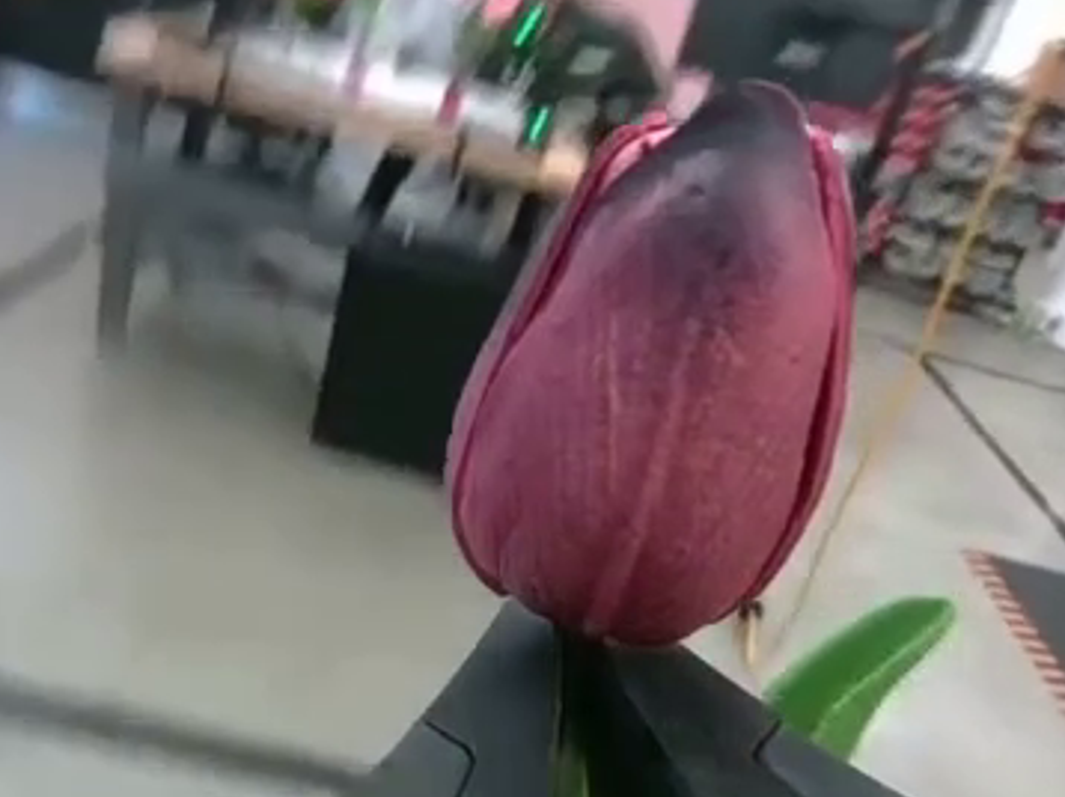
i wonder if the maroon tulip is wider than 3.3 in no
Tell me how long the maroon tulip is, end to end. Somewhere around 2 in.
